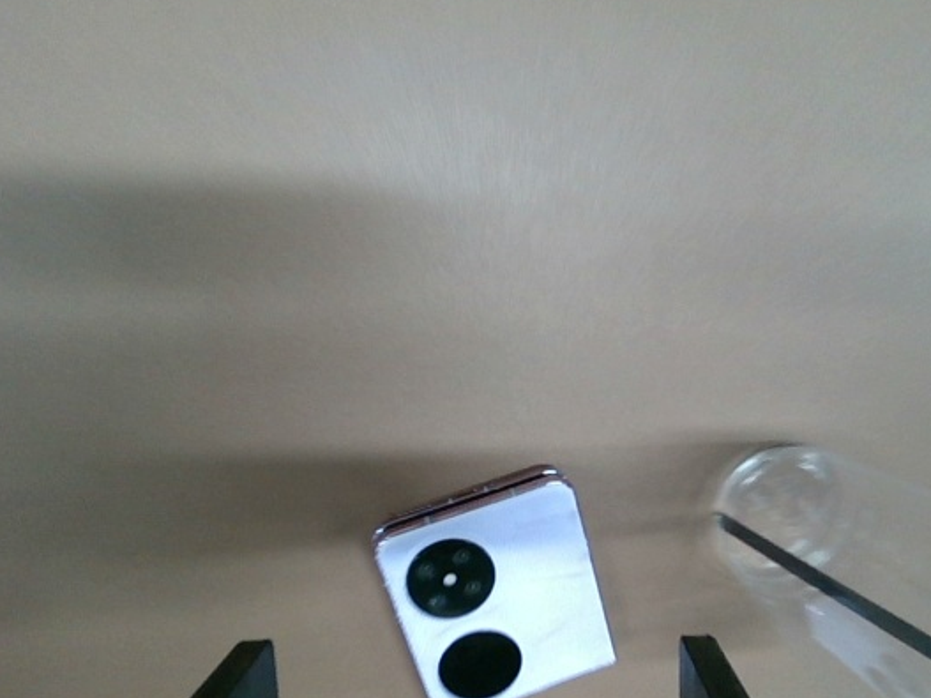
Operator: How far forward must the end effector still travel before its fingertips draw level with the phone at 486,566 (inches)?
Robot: 3.2 inches
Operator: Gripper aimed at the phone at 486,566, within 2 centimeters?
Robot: yes
